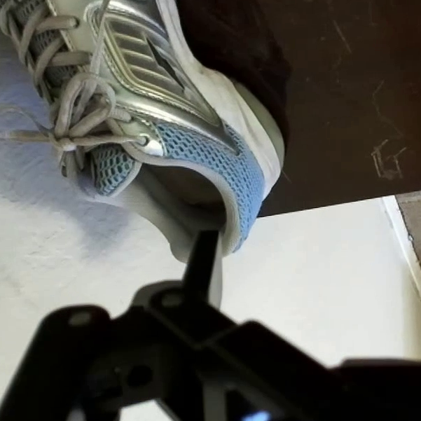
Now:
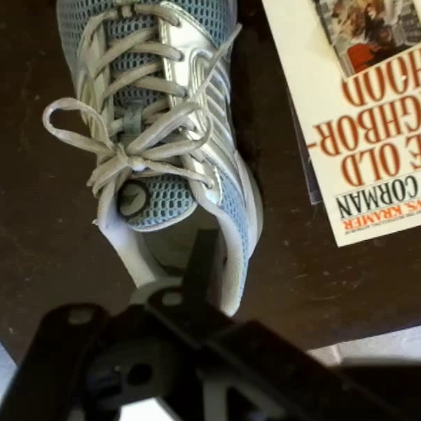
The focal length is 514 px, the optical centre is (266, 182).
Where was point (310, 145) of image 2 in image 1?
out of view
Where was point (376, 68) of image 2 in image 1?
out of view
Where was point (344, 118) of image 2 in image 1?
out of view
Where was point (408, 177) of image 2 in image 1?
out of view
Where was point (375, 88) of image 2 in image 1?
out of view
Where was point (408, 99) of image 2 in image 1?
out of view
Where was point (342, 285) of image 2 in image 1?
out of view
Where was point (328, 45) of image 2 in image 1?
out of view
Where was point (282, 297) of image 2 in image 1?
out of view
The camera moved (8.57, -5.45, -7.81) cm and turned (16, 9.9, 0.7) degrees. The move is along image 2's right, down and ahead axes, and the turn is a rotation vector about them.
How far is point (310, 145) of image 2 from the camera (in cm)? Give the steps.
Match in image 1: out of view, so can't triangulate
Estimated depth ≈ 30.5 cm
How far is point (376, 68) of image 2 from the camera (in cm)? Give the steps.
Match in image 1: out of view, so can't triangulate
Estimated depth ≈ 28.6 cm
